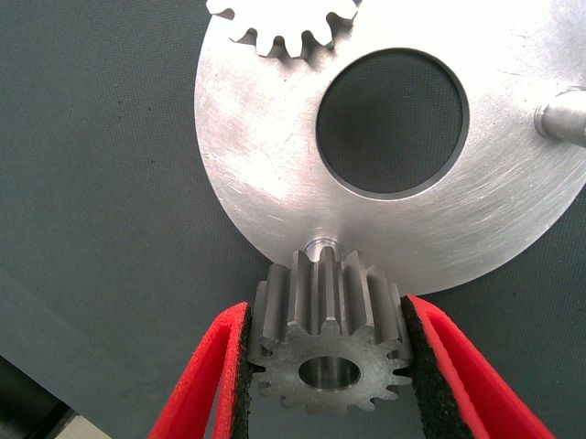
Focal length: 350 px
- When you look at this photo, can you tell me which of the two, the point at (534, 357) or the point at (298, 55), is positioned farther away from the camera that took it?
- the point at (534, 357)
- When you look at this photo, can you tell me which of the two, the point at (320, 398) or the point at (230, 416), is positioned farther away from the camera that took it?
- the point at (320, 398)
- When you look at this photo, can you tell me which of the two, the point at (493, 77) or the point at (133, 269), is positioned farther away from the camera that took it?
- the point at (133, 269)
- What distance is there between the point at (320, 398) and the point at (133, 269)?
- about 4 inches
